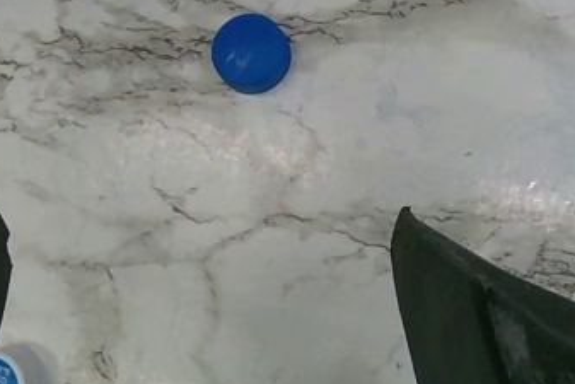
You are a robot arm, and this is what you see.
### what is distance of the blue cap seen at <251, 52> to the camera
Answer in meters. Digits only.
0.257

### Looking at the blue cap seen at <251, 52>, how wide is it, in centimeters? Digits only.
2.9

